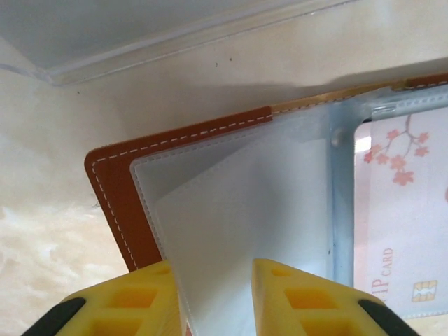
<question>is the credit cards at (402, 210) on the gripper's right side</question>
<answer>Yep.</answer>
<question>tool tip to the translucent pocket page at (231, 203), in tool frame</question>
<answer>The move is 3 mm to the right, 26 mm up and 3 mm forward.</answer>
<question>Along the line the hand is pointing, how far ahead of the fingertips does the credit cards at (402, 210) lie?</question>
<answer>Approx. 7 mm.</answer>
